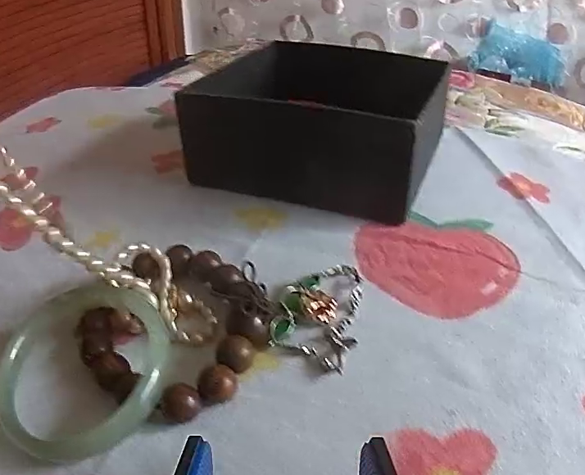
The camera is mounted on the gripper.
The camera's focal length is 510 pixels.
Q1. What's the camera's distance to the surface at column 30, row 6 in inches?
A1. I'd estimate 36 inches.

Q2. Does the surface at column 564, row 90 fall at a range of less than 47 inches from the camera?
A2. No.

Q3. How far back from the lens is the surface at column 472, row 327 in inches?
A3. Approximately 7 inches.

